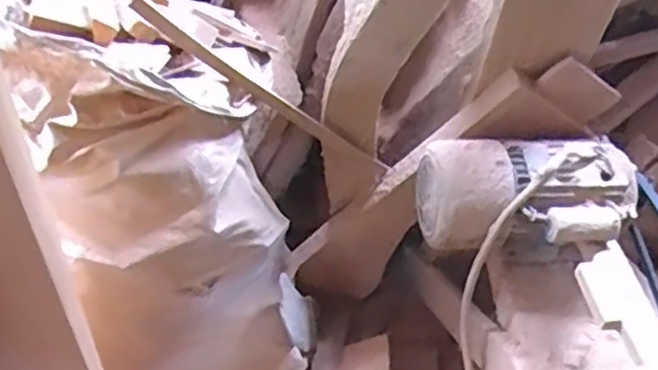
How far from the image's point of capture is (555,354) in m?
1.071

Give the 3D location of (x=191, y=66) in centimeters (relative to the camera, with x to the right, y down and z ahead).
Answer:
(-20.1, -17.3, 101.5)

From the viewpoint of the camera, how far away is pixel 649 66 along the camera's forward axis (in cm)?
125.6

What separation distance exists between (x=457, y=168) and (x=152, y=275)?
481 mm

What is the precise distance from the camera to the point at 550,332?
1094mm

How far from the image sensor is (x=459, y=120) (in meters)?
1.157

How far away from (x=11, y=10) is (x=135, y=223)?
37.1cm

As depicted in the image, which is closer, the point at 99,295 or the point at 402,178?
the point at 99,295

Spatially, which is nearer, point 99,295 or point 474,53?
point 99,295

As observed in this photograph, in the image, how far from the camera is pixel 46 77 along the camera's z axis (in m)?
0.926

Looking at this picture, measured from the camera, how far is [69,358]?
0.896 meters

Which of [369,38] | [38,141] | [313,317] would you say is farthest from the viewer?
[313,317]

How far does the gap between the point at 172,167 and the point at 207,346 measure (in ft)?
1.038

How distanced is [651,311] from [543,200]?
21.5 centimetres

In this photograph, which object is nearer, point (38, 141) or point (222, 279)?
point (38, 141)

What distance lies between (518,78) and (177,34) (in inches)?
20.86

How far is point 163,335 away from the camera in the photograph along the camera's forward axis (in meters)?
1.061

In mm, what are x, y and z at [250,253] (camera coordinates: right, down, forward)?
(-124, 108, 1090)

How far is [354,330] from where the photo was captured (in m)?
1.424

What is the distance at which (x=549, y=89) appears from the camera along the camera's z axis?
1.103 metres

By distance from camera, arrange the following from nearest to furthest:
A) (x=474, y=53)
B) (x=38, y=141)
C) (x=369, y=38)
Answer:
(x=38, y=141) < (x=369, y=38) < (x=474, y=53)

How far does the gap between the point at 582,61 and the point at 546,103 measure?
8.2cm

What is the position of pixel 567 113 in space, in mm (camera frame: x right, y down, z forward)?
(391, -117, 1140)
